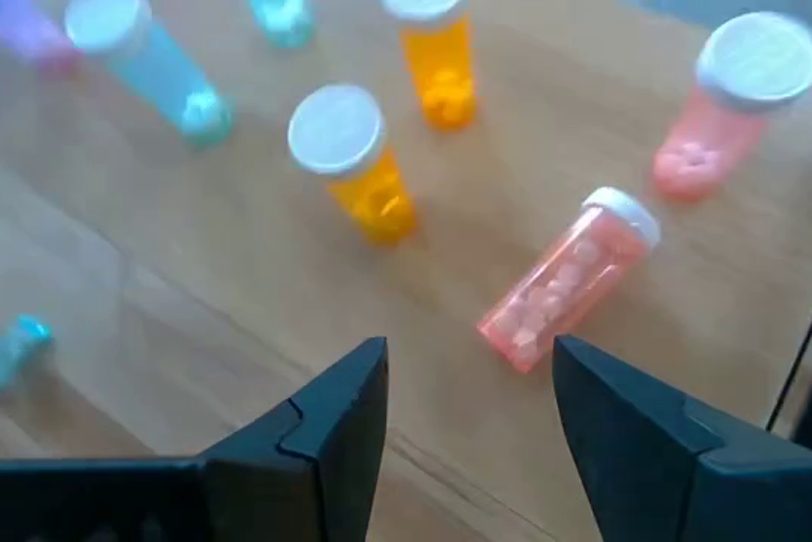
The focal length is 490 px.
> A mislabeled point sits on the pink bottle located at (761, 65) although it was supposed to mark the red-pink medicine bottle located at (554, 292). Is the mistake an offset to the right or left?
Right.
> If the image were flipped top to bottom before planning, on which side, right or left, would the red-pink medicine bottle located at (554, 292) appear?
Right.
